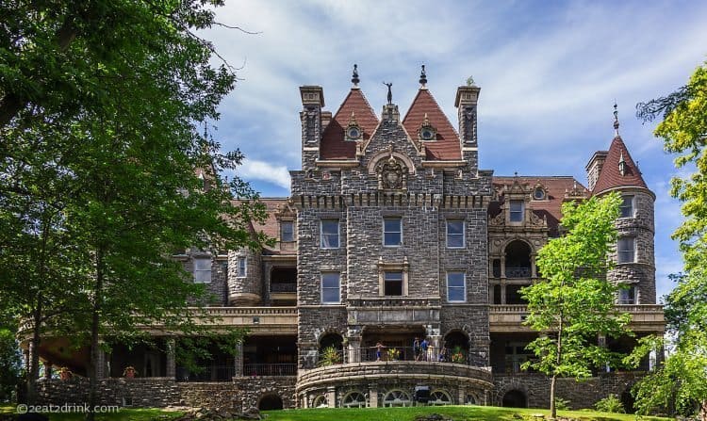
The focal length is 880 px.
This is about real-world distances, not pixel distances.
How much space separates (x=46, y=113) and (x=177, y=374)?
33.9 metres

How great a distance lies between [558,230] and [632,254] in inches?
185

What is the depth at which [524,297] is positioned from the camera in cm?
3972

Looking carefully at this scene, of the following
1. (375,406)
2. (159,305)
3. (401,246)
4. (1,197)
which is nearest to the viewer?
(1,197)

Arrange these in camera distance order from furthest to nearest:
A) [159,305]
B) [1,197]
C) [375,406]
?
[375,406]
[159,305]
[1,197]

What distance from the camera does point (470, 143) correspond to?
51.7m

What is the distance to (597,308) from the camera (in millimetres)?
38688

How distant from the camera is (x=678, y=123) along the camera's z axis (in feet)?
83.7

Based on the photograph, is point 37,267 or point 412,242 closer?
point 37,267

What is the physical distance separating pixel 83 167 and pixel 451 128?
30423mm

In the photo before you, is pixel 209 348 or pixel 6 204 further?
pixel 209 348

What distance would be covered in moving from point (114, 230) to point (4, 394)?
30518 mm

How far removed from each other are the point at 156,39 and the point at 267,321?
31695 mm

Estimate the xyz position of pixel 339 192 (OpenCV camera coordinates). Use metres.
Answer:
(-0.78, -1.02, 50.44)

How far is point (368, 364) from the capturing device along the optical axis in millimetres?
42781

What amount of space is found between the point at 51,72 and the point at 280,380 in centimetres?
3405

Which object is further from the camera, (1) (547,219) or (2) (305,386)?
(1) (547,219)

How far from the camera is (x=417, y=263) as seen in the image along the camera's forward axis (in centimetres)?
4962

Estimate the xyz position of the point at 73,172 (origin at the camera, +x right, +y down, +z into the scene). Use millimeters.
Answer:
(-8782, -1185, 27766)

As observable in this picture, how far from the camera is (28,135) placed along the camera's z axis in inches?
1001

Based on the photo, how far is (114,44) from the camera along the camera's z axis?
17.2 m

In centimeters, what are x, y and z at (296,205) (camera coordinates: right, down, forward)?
(-325, -27, 5041)

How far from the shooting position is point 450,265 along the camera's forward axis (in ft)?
164
